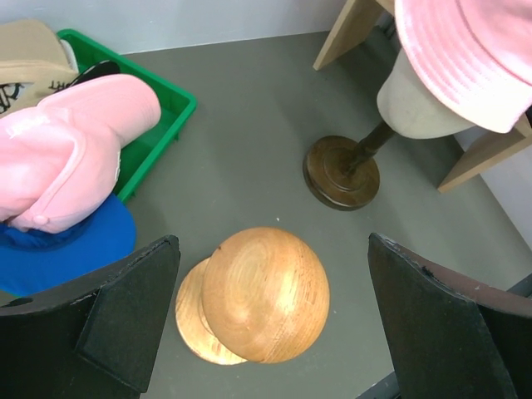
<question>How much lateral travel brings the tool tip in line with the pink fabric cap at 468,47 in millimetres?</question>
<answer>I'd say 170mm to the right.</answer>
<question>The wooden knob stand at 252,303 within 60mm of the fingers' ends?</question>
<answer>no</answer>
<question>tcp to the pink fabric cap at 468,47 along the approach axis, how far
Answer in millimetres.</question>
<answer>203mm ahead.</answer>
